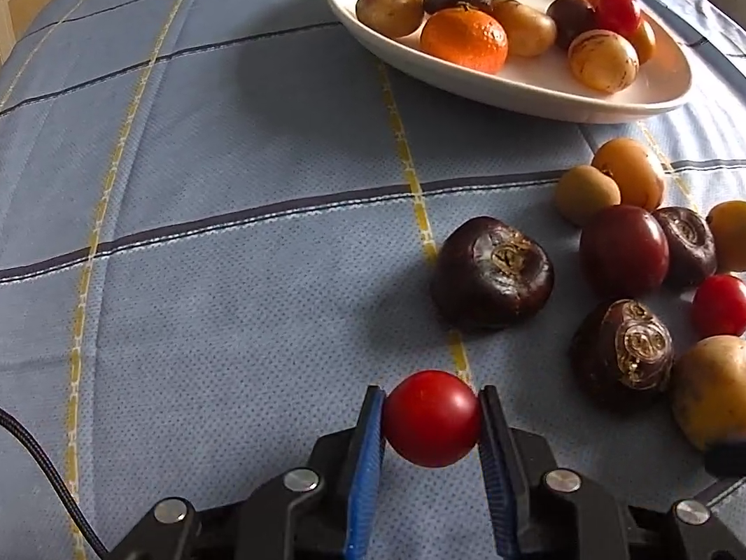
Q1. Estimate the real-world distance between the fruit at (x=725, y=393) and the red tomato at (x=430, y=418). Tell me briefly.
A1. Close to 0.102 m.

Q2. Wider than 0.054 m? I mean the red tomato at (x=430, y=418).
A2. No

